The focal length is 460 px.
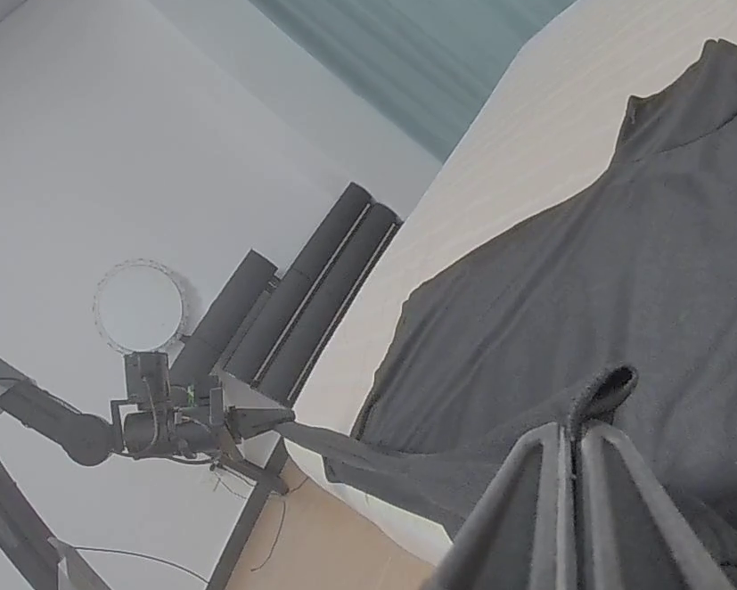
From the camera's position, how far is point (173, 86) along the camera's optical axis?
2473 mm

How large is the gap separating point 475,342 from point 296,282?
6.701 ft

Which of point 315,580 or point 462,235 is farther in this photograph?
point 315,580

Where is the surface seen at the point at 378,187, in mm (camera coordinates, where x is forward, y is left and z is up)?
(2747, -42, 622)

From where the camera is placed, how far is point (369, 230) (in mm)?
2582

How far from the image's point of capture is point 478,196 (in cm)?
76.0

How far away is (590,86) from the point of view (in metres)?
0.592

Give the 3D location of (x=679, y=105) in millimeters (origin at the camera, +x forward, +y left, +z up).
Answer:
(305, -256, 158)

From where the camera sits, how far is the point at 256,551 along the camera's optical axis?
90.94 inches

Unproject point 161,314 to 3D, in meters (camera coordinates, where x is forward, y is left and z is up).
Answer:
(2.503, 1.073, -0.123)

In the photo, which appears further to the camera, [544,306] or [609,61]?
[609,61]

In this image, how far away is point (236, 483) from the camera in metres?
2.524

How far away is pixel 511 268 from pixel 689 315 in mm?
256

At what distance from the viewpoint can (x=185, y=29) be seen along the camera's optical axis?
245.0 cm

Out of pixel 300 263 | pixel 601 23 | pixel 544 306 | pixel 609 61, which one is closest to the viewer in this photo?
pixel 544 306

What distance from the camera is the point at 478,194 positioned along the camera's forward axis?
0.768 meters

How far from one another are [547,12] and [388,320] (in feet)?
4.979

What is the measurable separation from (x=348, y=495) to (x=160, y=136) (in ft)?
7.958

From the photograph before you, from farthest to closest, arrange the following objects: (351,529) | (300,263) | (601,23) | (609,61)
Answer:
(300,263)
(351,529)
(601,23)
(609,61)

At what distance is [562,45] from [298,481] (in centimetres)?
217.8

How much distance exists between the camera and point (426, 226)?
3.146ft

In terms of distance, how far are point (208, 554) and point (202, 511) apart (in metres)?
0.238

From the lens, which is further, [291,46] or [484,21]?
[291,46]
